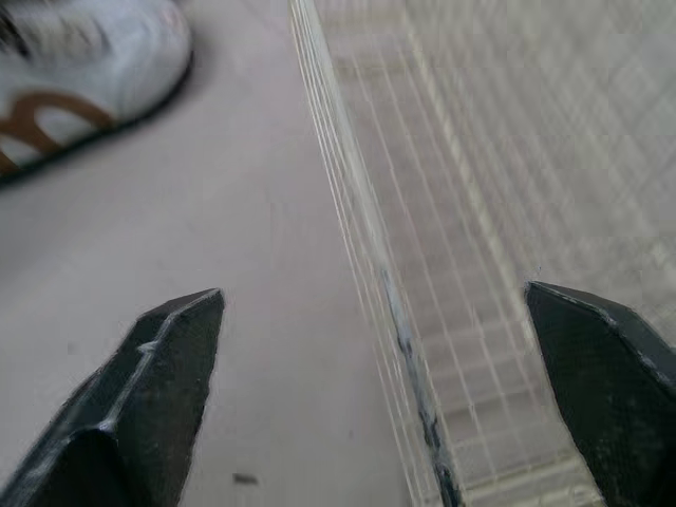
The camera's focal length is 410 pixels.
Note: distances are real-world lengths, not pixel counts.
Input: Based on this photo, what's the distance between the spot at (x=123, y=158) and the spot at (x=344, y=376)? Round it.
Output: I'd say 17 cm.
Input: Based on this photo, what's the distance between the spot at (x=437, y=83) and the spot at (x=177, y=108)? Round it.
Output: I'd say 16 cm.
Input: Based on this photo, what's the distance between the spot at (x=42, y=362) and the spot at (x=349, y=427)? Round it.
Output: I'd say 15 cm.
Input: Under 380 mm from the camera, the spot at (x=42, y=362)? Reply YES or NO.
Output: YES
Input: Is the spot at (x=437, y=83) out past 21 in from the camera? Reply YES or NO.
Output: NO
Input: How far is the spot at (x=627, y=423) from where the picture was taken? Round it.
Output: It's about 7 cm away.
